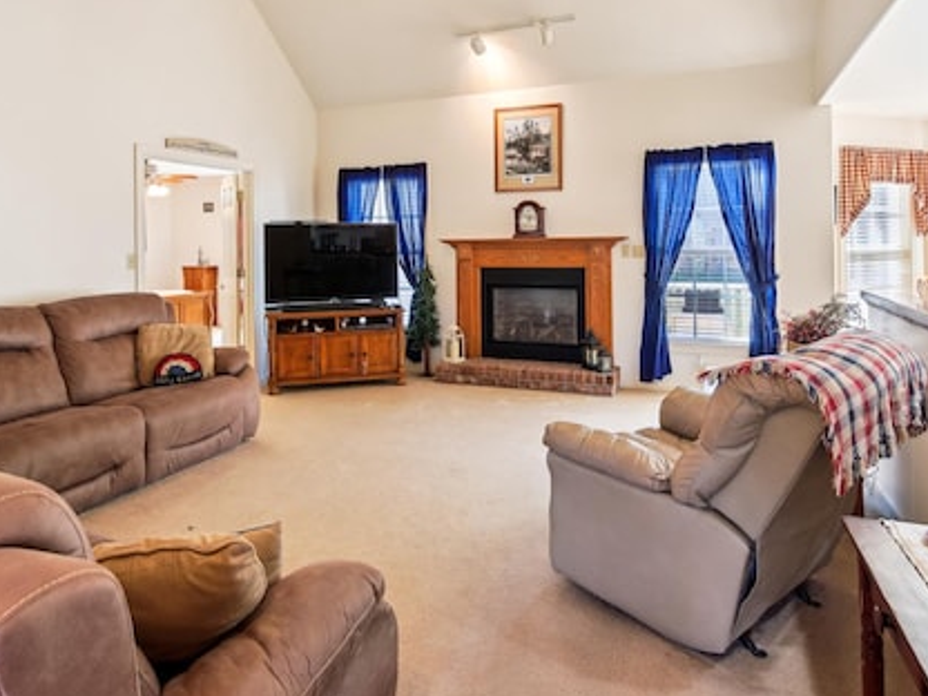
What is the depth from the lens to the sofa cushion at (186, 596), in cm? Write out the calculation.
Edge pixels: (94, 558), (280, 558)
Real size across the line of sight: about 34.5 cm
Apparent size = 280 - 94 = 186 px
Focal length: about 610 px
Distance = focal length * real size / apparent size = 610 * 34.5 / 186 = 113.1 cm
